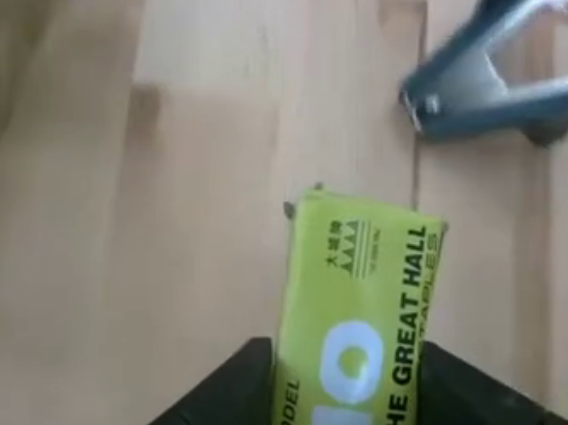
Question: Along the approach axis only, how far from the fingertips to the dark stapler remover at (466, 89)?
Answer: ~83 millimeters

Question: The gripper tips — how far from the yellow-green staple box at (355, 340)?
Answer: ~17 millimeters

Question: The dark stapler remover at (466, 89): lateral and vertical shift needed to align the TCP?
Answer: right: 44 millimeters / up: 49 millimeters

